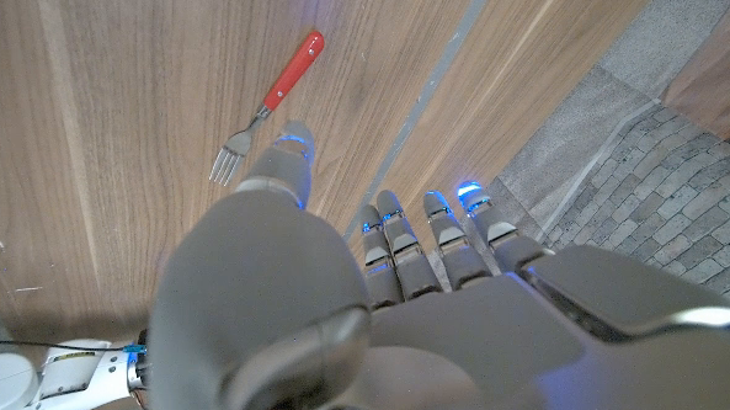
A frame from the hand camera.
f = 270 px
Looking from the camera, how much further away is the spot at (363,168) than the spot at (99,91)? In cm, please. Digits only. 17.4
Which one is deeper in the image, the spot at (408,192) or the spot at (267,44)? spot at (408,192)
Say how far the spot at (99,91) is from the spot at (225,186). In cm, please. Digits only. 14.2
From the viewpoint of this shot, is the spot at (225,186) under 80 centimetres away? yep
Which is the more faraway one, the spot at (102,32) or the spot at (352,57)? spot at (352,57)
